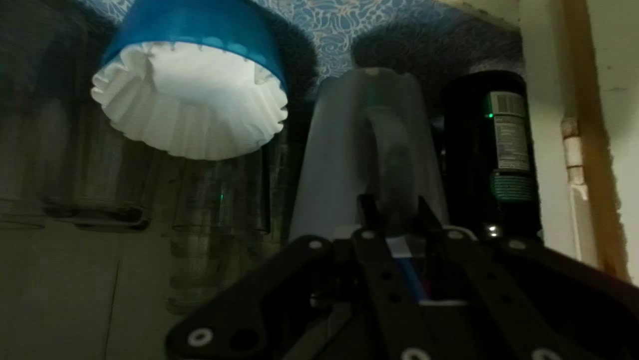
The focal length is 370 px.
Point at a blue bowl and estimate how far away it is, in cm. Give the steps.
Location: (222, 24)
Endpoints: (121, 26), (277, 46)
Span in the image = sqrt((277 - 121)**2 + (46 - 26)**2) = 157 px
True span ~ 9.3 cm
Distance from the camera = focal length * true span / span in the image = 370 * 9.3 / 157 = 21.9 cm
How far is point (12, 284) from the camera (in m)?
0.365
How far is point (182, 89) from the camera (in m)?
0.290
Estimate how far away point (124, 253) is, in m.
0.396
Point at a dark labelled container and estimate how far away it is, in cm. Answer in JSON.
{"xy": [491, 179], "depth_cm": 29.0}
